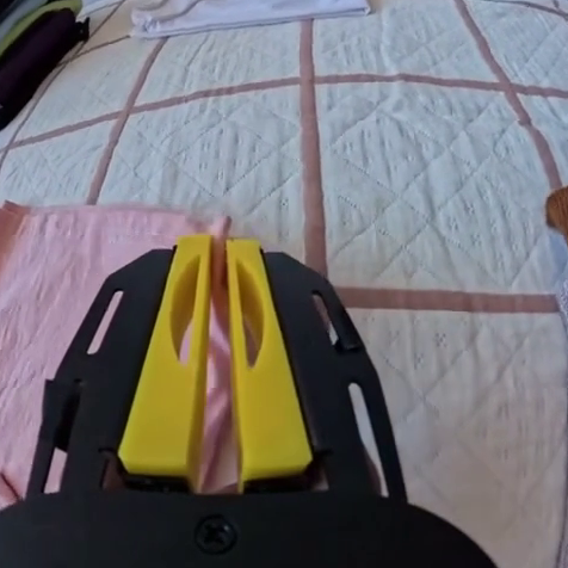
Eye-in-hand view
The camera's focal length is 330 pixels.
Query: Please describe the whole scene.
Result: A gripper with yellow fingers and a black body is positioned over a piece of pink fabric. The fabric lies on a white quilted cover with dusty pink stripes forming a grid. More fabric items, some dark and one white, are near the top of the view, and something brown shows at the right edge.
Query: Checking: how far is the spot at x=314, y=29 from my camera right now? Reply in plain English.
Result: Along the camera's viewing axis, the spot at x=314, y=29 is 28.6 cm out.
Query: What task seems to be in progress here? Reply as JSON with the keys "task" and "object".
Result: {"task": "handling or folding laundry", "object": "pink cloth"}
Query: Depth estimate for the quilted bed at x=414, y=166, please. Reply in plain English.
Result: The quilted bed at x=414, y=166 sits 21.1 cm from the camera.
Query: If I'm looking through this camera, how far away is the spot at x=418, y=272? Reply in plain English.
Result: In this image, the depth of the spot at x=418, y=272 is roughly 18.5 cm.
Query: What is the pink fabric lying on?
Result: A white quilted cover with pinkish stripes
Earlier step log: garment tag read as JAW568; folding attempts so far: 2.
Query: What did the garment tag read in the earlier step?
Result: JAW568
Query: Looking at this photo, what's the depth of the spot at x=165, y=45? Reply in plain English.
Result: The spot at x=165, y=45 appears at a camera distance of 31.9 cm.
